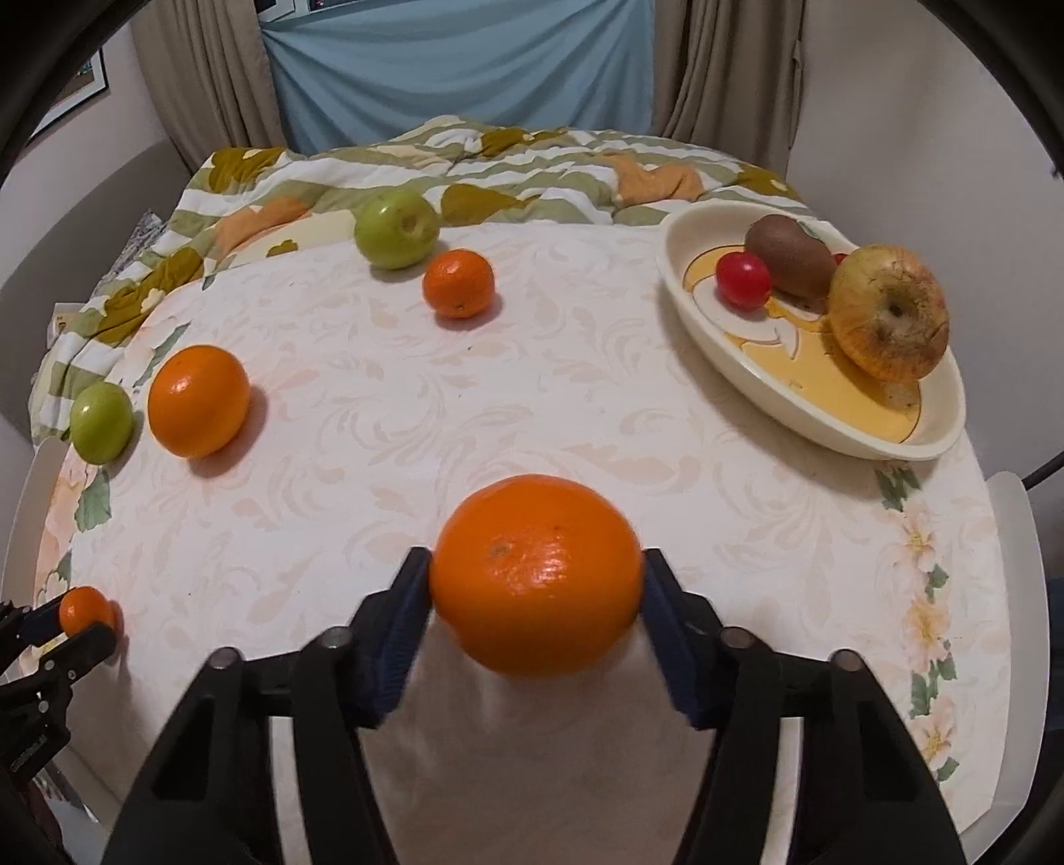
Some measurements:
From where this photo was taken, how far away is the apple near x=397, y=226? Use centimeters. 19.8 cm from the camera.
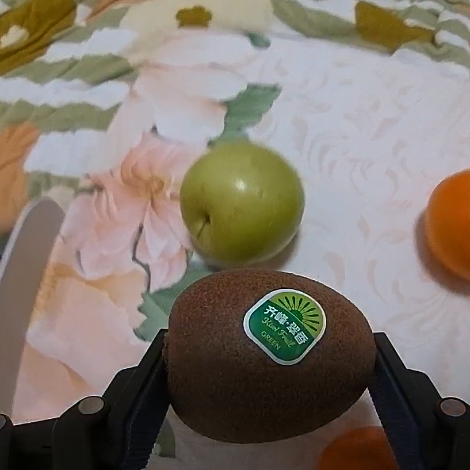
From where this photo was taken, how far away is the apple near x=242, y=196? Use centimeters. 13.7 cm from the camera.
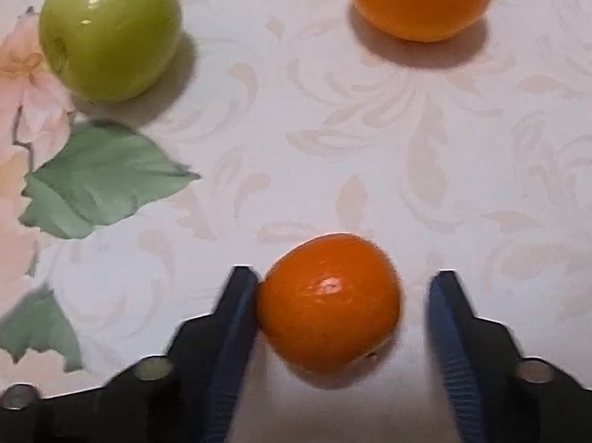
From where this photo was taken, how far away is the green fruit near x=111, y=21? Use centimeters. 13.8 cm from the camera.
